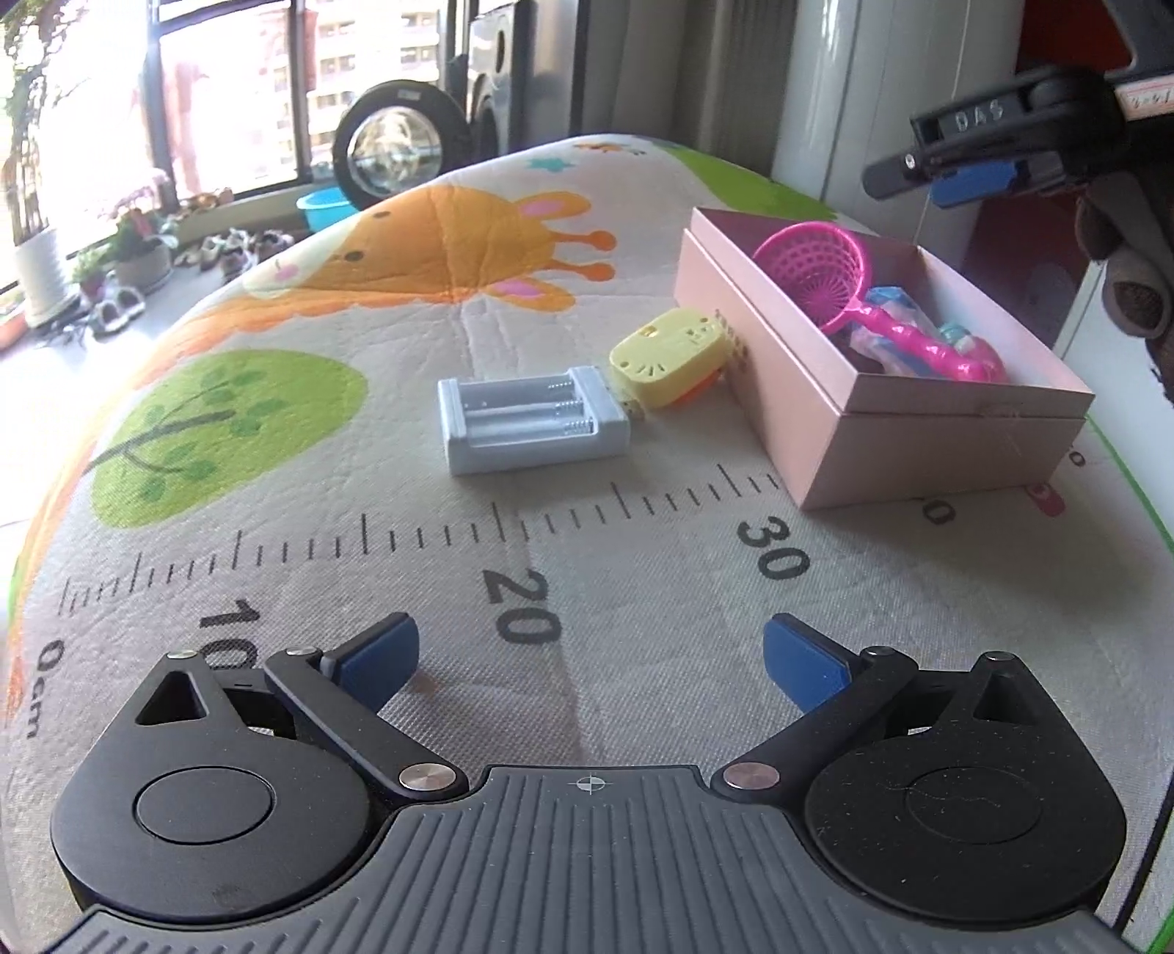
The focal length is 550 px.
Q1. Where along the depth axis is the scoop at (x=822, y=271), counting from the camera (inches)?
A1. about 10.7 inches

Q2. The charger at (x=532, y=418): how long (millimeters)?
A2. about 76 millimeters

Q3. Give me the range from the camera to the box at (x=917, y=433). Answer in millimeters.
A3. about 202 millimeters

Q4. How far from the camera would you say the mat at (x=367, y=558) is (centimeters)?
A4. about 18.4 centimeters

